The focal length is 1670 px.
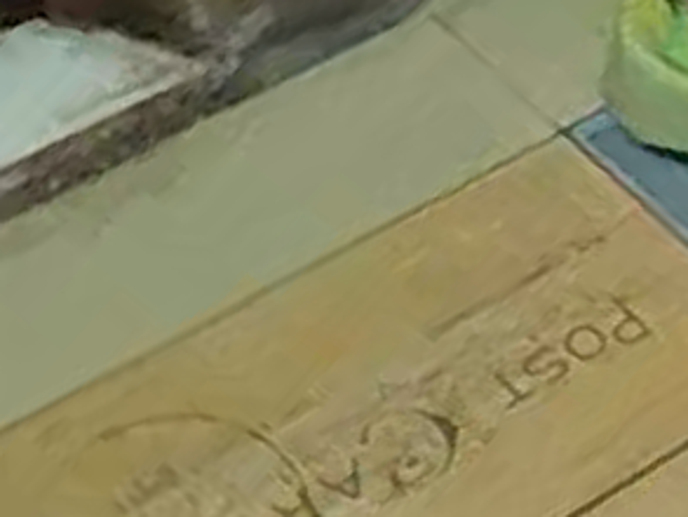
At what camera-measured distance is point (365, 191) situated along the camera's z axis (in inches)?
26.20

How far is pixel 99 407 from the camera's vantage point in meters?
0.597

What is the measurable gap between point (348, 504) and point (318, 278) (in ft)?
0.334

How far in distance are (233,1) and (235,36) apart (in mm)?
17

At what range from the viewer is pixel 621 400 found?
0.590 meters

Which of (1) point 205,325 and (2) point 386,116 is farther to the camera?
(2) point 386,116

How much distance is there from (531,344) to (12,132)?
219 mm

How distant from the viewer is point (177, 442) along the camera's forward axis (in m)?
0.583

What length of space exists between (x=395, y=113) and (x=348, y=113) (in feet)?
0.065

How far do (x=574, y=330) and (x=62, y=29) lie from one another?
245 mm

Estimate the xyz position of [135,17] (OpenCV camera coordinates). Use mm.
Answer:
(-84, -97, 666)

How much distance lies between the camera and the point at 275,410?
1.937ft

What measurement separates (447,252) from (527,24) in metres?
0.128

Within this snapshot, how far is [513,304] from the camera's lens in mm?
615

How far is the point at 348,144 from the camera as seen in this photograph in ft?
2.239

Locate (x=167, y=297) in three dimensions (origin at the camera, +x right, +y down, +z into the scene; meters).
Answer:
(-0.067, 0.015, 0.634)

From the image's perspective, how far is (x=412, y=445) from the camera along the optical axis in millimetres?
579

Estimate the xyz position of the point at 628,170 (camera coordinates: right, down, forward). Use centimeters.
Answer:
(11.1, -3.5, 65.7)

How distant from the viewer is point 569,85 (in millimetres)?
681
